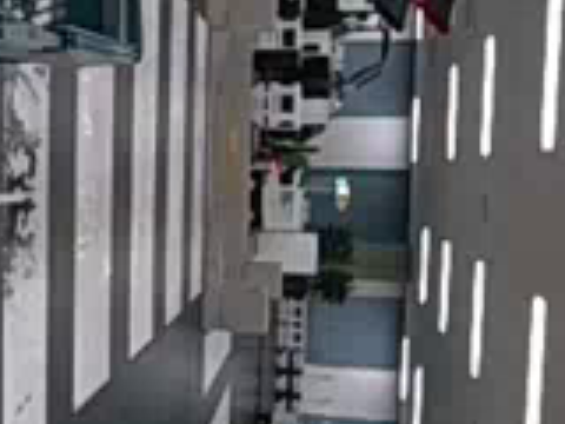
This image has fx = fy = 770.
- Find the depth of point 150,65. A rough figure will do. Don't use digits.
- four hundred thirty-six centimetres
- depth from camera for point 22,337
A rough figure will do. Don't use digits.
- two hundred fifty-seven centimetres
- need distance point 150,65 to point 181,249
A rough figure will do. Don't use digits.
- one hundred sixty-four centimetres
- Which one is closer up, point 181,249 or point 40,203?
- point 40,203
- So how far away from us is point 75,263 in this picture? A rough figure will do. Don't use digits.
- three hundred eleven centimetres
- Is point 171,330 at a shallower depth than point 143,86?
- nope
